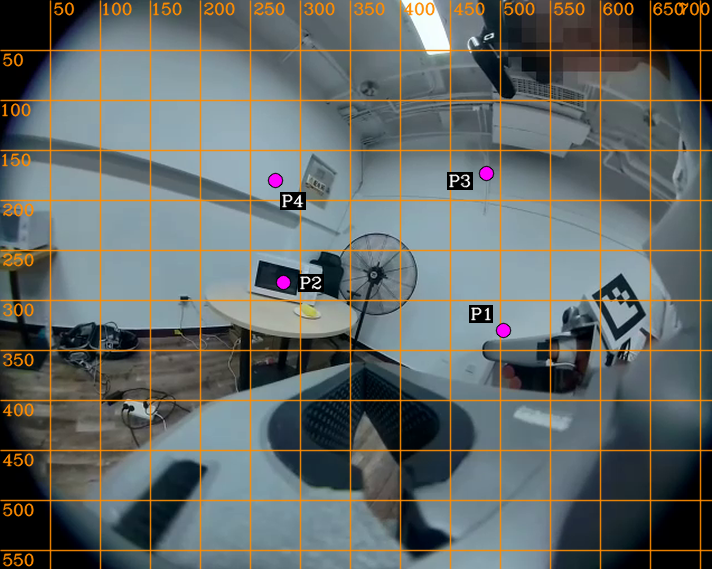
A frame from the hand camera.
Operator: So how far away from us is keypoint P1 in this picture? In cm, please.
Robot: 135 cm
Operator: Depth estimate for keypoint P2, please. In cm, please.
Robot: 101 cm
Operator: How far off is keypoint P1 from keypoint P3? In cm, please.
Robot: 172 cm
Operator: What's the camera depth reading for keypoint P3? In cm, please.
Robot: 140 cm
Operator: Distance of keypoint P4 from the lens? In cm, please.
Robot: 149 cm
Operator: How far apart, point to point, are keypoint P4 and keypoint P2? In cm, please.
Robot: 122 cm
